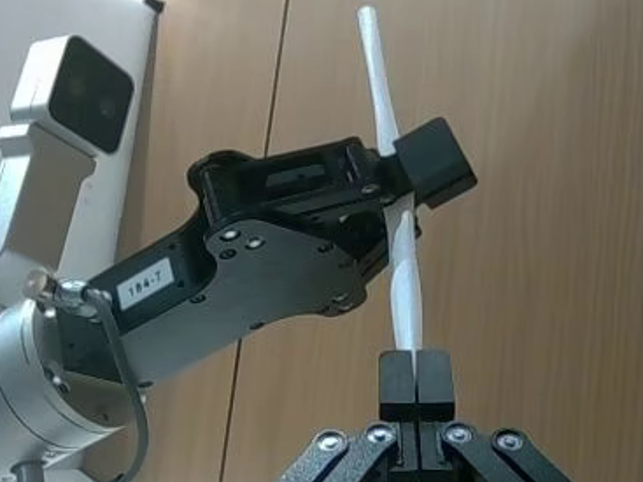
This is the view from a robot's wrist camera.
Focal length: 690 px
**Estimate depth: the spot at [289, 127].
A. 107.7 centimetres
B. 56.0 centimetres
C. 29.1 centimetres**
B

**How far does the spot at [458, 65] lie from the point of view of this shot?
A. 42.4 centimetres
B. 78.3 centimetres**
A

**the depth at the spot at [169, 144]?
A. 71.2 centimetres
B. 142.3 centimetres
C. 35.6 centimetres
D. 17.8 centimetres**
A

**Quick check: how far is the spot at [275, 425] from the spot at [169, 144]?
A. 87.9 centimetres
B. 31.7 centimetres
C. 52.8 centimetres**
B

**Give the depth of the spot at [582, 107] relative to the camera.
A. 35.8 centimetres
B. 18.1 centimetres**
A

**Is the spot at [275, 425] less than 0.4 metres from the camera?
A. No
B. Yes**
A

